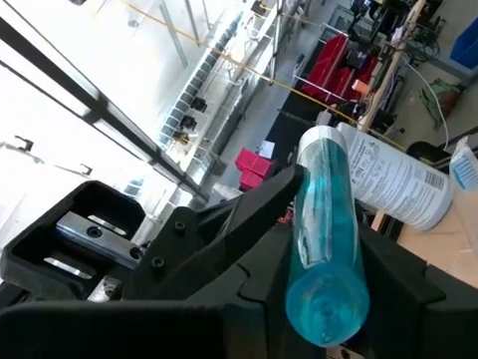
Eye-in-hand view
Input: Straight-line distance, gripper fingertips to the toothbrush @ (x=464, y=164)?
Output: 0.147 m
